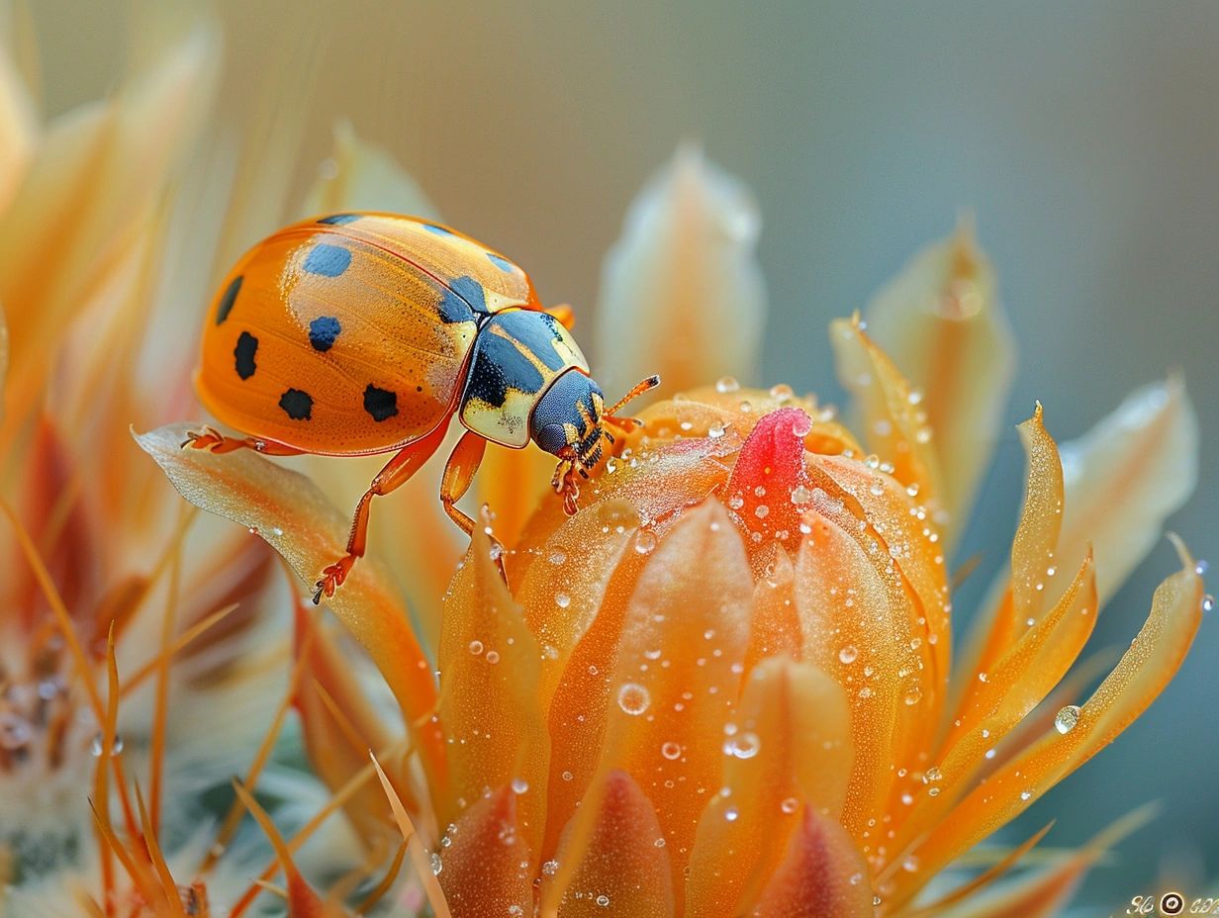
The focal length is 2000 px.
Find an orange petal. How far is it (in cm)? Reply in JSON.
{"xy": [681, 672], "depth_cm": 2.8}
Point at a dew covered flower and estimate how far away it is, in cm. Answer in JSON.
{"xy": [761, 640], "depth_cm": 2.9}
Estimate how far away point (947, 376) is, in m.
0.039
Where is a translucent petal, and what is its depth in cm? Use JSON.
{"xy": [306, 556], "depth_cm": 3.1}
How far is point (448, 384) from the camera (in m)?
0.033
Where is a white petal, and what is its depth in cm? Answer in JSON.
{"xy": [951, 357], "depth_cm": 3.9}
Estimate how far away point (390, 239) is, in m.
0.033
